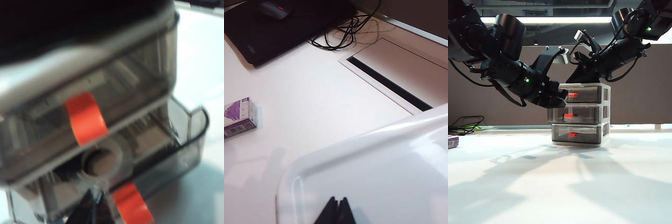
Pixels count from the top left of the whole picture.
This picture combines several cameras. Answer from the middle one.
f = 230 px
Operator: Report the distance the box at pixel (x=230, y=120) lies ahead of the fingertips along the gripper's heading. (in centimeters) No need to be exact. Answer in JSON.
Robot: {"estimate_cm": 23}
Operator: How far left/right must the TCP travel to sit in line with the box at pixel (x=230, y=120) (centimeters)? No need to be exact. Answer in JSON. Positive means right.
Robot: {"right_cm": -19}
